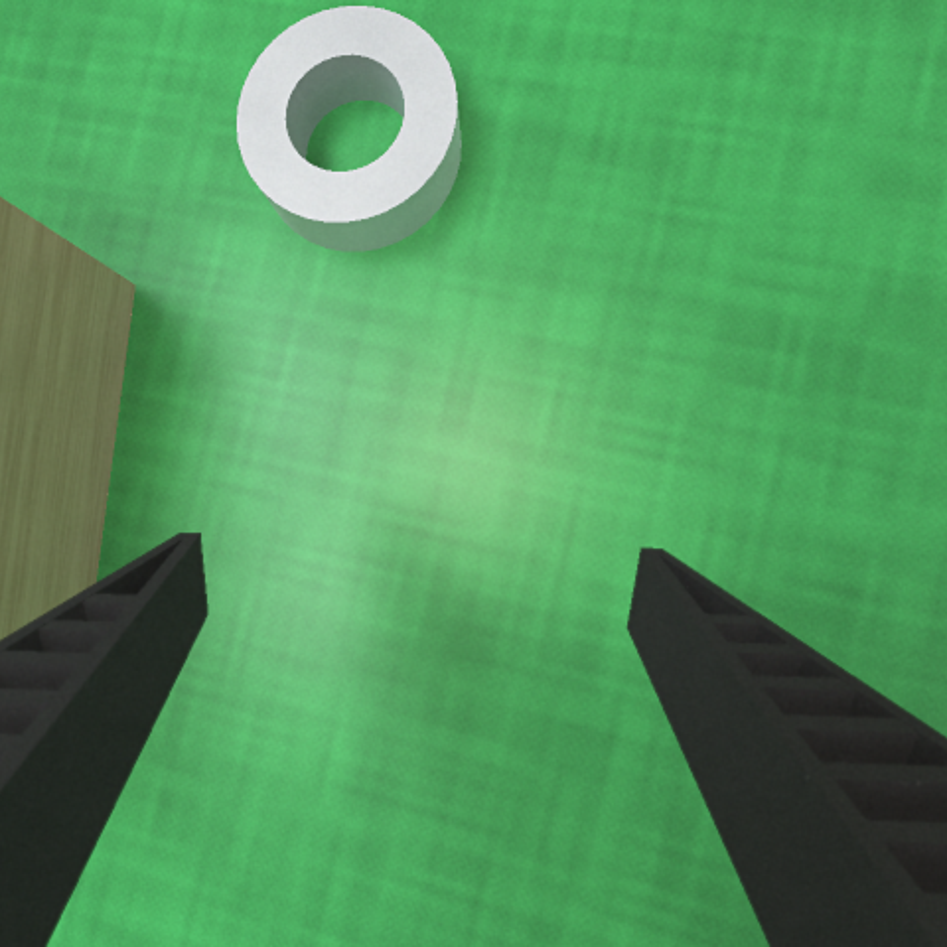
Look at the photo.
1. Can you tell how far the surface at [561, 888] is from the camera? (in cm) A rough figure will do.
17 centimeters.
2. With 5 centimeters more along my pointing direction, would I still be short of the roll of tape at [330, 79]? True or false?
True.
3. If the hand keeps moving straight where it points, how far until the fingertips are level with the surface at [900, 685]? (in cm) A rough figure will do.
3 centimeters.
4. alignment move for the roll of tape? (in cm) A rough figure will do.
3 centimeters left; 9 centimeters up.
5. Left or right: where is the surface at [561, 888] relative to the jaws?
Right.
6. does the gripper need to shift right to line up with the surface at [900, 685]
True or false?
True.
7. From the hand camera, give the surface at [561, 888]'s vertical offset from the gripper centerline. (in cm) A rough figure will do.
10 centimeters down.
